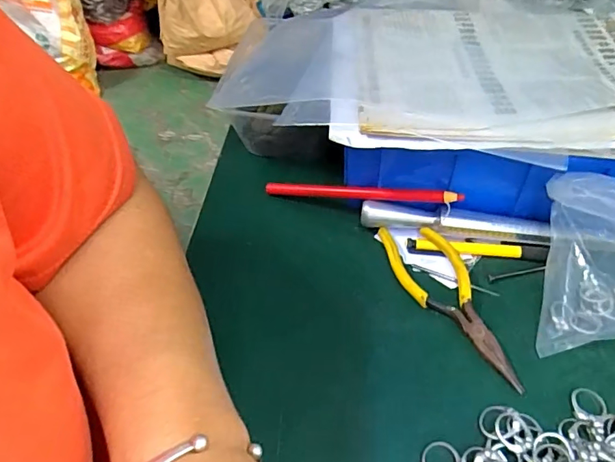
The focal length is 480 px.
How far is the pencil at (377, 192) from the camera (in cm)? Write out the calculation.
Opposite edges: (265, 189), (464, 197)
Physical size across the view ≈ 15.6 cm
Size in the image = √((464 − 265)² + (197 − 189)²) = 199 px
Depth = focal length × physical size ÷ size in the image = 480 × 15.6 ÷ 199 = 37.6 cm
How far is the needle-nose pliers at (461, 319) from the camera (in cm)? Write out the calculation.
Opposite edges: (380, 228), (522, 393)
Physical size across the view ≈ 15.1 cm
Size in the image = √((522 − 380)² + (393 − 228)²) = 218 px
Depth = focal length × physical size ÷ size in the image = 480 × 15.1 ÷ 218 = 33.2 cm
